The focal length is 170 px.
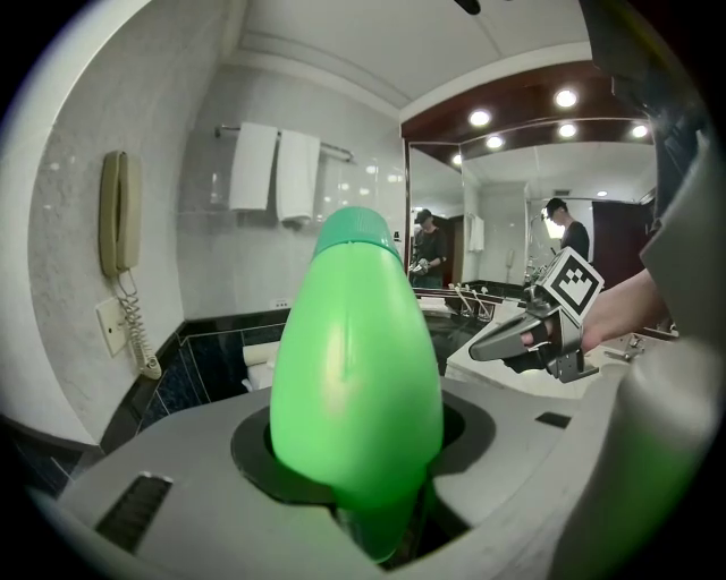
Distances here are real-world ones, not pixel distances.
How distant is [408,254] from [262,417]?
1120mm

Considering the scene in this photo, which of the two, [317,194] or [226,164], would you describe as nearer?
[226,164]

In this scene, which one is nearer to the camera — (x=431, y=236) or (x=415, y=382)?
(x=415, y=382)

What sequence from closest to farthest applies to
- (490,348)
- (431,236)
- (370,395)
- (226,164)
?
1. (370,395)
2. (490,348)
3. (226,164)
4. (431,236)

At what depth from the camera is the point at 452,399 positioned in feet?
0.212

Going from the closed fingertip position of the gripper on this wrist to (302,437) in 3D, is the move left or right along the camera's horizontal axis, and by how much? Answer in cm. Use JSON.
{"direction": "left", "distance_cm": 2.7}

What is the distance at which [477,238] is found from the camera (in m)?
1.760

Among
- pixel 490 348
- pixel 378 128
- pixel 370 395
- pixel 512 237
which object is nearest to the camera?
pixel 370 395

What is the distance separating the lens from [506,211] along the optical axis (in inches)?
64.07

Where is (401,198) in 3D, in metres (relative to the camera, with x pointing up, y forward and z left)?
(0.562, 1.008, -0.262)

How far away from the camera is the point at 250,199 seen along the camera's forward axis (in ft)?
1.618

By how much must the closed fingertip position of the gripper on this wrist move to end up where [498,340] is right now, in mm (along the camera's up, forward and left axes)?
(-13, 61, -161)

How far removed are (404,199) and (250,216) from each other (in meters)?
0.898

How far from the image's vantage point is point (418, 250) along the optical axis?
1106 millimetres

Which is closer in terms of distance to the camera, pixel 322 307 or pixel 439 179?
pixel 322 307

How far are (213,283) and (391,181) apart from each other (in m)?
1.071

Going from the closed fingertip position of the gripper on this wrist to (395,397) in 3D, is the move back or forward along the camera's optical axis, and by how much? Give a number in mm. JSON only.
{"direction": "back", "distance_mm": 60}

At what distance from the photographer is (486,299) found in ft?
2.881

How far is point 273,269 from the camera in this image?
2.189 feet

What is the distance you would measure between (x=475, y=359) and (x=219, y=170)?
93.1 centimetres

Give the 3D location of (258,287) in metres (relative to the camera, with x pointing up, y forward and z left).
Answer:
(-0.003, 0.642, 0.418)

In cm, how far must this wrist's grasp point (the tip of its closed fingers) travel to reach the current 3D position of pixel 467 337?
75.3

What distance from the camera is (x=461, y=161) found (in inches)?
40.72

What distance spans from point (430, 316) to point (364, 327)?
978 millimetres

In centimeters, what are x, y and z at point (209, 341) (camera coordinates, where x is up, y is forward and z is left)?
(-22.6, 54.5, 61.3)

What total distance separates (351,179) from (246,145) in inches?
20.08

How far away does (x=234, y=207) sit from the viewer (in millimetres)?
472
